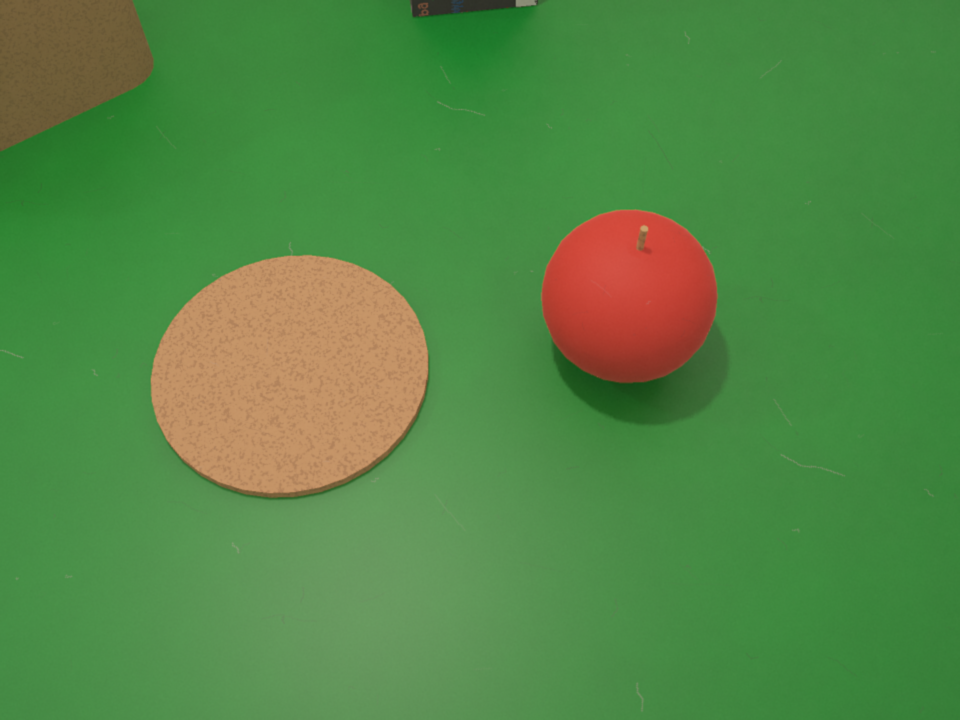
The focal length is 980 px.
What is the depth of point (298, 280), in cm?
38.5
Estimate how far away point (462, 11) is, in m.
0.47
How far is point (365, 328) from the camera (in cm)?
37.4
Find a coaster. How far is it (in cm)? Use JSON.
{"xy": [290, 376], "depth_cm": 36.2}
